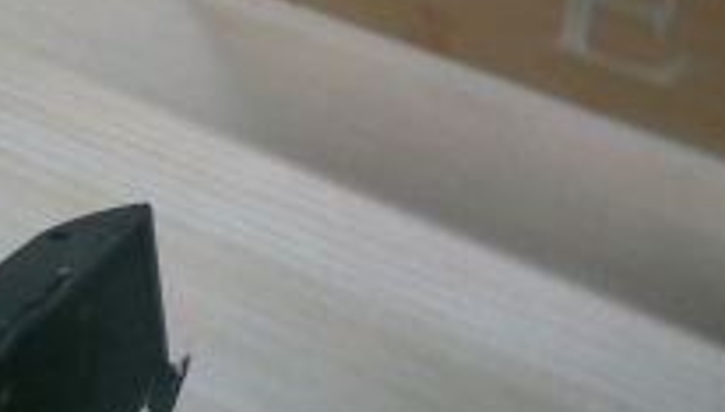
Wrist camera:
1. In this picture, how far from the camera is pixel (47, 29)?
192 mm.
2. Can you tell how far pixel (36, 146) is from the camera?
178 mm.
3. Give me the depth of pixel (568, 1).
135 mm.
